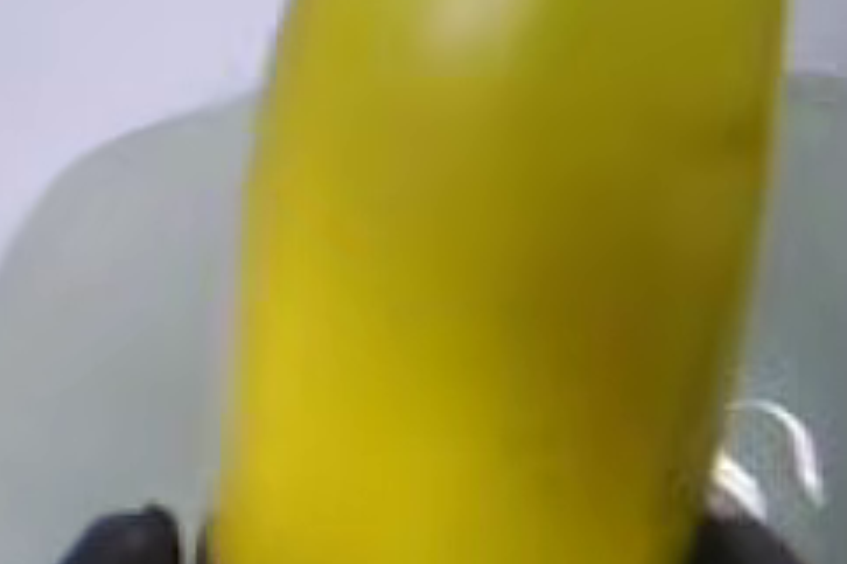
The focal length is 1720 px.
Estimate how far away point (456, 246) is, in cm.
9.1
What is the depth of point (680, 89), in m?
0.09
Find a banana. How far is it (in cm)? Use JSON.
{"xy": [509, 176], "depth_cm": 9.0}
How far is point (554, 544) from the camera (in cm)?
9.5
